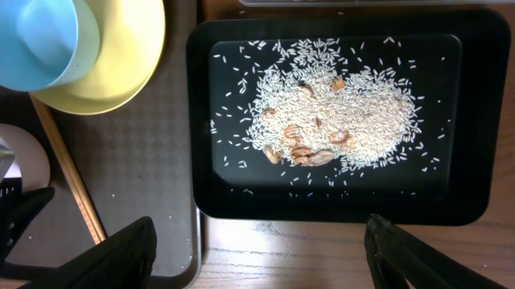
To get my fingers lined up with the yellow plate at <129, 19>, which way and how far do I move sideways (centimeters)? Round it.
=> left by 13
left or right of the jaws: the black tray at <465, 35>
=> right
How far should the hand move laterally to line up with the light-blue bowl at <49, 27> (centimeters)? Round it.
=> left by 23
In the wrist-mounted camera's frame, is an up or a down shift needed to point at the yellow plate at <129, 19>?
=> up
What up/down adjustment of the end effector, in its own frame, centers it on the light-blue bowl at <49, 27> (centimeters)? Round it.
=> up by 7
